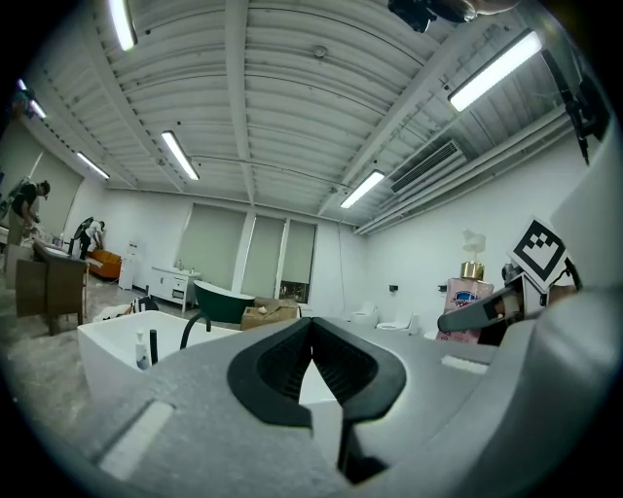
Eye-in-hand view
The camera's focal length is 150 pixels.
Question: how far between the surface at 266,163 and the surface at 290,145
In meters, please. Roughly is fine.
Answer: 0.7

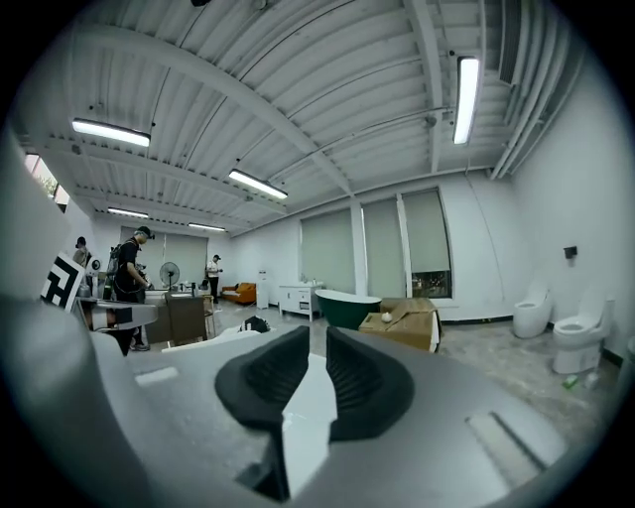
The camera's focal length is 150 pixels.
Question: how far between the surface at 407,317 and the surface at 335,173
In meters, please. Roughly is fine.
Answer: 2.5

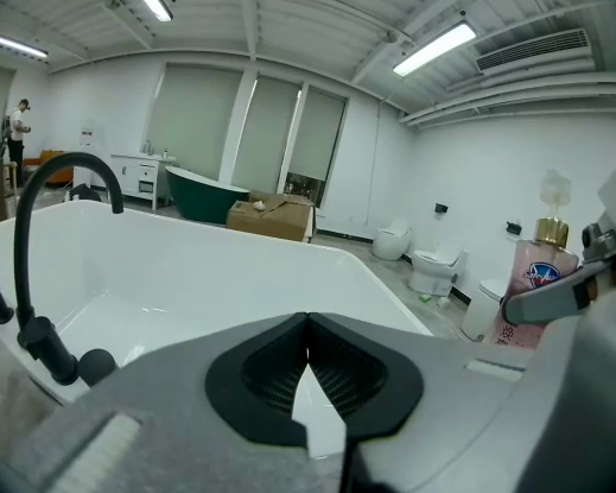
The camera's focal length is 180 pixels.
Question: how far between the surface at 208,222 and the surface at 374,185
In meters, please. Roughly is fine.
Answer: 3.0

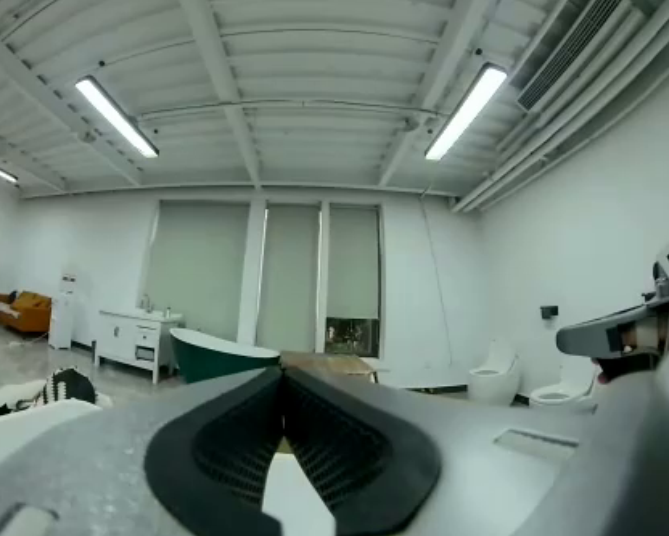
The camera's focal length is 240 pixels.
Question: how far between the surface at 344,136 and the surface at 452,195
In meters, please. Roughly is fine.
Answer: 1.9

